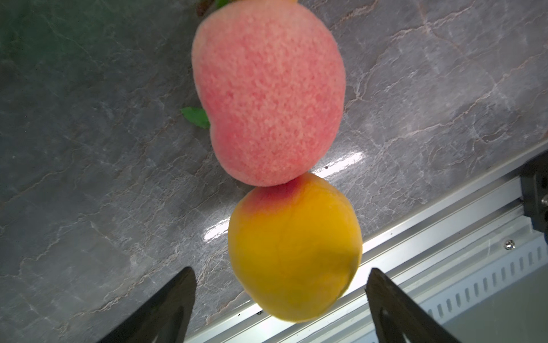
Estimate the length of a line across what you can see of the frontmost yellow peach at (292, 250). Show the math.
True size ≈ 6.9 cm
Endpoints: (232, 268), (360, 231)
Apparent size = √((360 − 232)² + (268 − 231)²) = 133 px
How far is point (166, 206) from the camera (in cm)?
13.8
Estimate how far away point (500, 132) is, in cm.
17.1
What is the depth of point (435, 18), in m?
0.141
